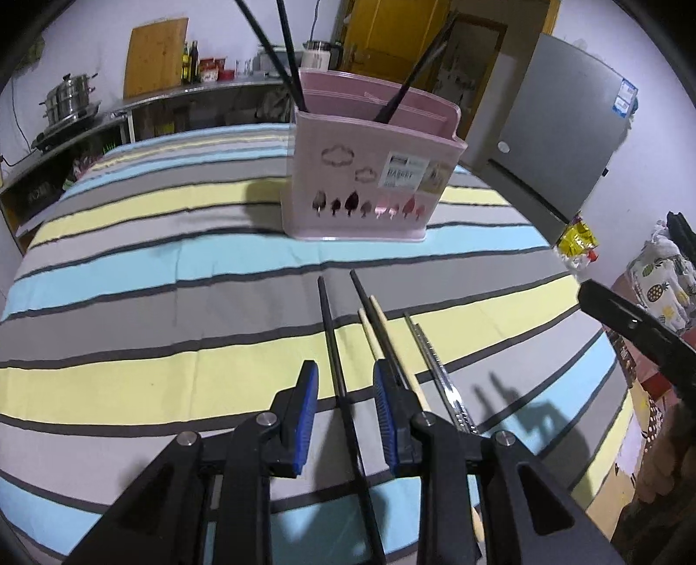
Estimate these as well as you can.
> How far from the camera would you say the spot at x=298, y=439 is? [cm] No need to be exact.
Its depth is about 7 cm.
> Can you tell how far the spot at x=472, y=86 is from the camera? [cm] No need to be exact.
261 cm or so.
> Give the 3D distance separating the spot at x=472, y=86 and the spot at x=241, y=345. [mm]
About 4383 mm, straight-line.
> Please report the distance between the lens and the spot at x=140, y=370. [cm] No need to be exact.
I'd estimate 13 cm.
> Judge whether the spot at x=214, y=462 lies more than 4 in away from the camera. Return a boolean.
False
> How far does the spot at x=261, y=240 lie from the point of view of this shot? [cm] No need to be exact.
Looks like 22 cm.
